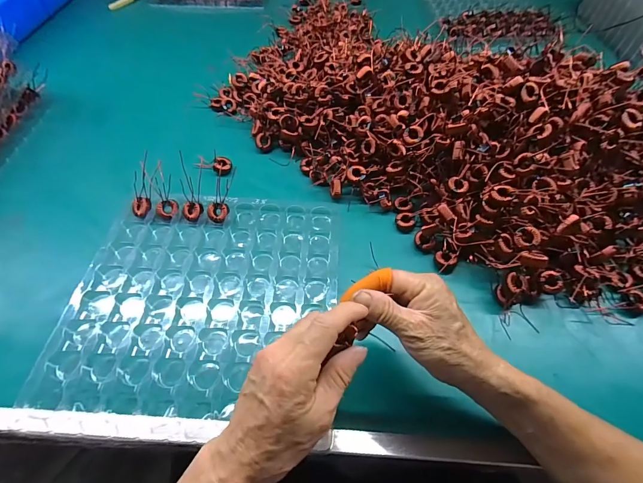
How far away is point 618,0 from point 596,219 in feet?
2.224

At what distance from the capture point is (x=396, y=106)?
0.483 meters

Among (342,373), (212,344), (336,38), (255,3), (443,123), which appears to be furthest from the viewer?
(255,3)

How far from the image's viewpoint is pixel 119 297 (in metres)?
0.384

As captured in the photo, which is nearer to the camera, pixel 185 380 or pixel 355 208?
pixel 185 380

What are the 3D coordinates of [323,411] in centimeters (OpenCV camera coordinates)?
(0.1, 11.7, 23.2)

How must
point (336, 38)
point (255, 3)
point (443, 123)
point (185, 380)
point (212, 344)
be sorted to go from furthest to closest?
point (255, 3) → point (336, 38) → point (443, 123) → point (212, 344) → point (185, 380)

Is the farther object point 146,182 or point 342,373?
point 146,182

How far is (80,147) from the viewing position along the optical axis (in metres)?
0.541

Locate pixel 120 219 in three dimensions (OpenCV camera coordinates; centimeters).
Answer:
(-26.0, -2.8, 43.6)

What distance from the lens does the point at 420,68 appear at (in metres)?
0.481

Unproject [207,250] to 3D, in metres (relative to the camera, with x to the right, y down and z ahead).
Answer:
(-0.143, 0.011, 0.423)

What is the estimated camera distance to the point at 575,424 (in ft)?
0.856

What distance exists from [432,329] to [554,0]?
1.001 metres

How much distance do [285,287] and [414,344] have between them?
7.06 inches

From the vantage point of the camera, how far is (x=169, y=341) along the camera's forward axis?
349mm

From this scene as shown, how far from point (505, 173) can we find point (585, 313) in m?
0.191

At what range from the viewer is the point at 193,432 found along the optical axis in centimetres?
30.6

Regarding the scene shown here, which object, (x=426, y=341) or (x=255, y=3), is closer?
(x=426, y=341)

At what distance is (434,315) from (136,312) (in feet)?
1.048

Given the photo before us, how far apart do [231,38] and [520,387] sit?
79.0cm

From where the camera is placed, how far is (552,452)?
267 mm

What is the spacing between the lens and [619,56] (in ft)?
2.403
